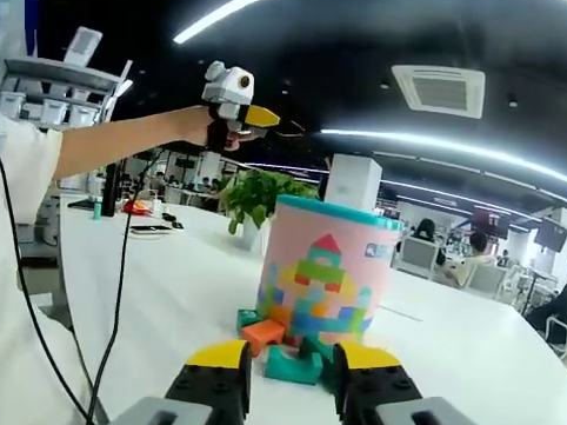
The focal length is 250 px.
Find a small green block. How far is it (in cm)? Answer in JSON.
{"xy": [246, 316], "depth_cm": 32.3}
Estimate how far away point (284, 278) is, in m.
0.329
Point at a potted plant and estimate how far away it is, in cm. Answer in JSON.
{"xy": [252, 192], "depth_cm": 78.2}
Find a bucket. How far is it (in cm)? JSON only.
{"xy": [325, 277], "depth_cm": 30.6}
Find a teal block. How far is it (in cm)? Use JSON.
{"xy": [304, 371], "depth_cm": 24.3}
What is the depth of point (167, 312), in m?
0.328
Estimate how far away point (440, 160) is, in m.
4.222
